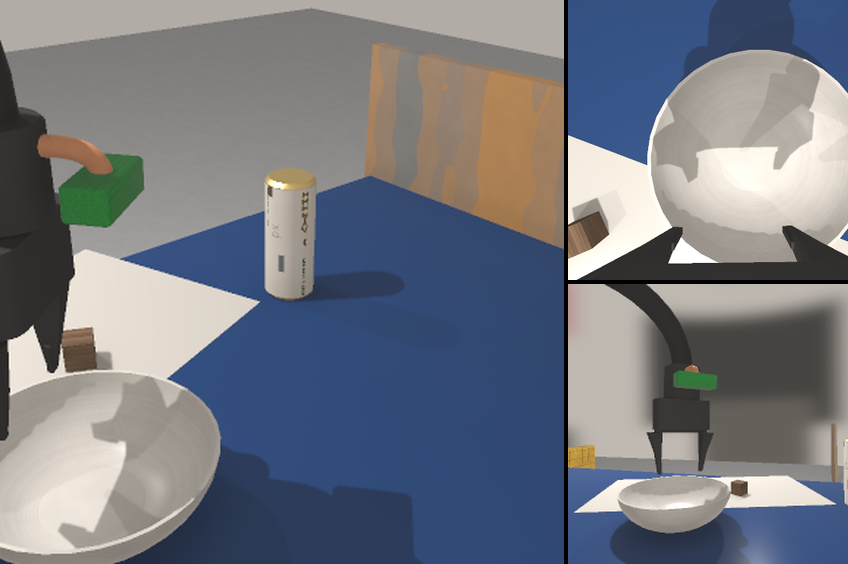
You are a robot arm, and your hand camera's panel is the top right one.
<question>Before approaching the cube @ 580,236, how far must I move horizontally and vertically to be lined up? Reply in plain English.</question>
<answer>The alignment correction needed for the cube @ 580,236 in the gripper's own frame is 14.5 cm left and 2.3 cm down.</answer>
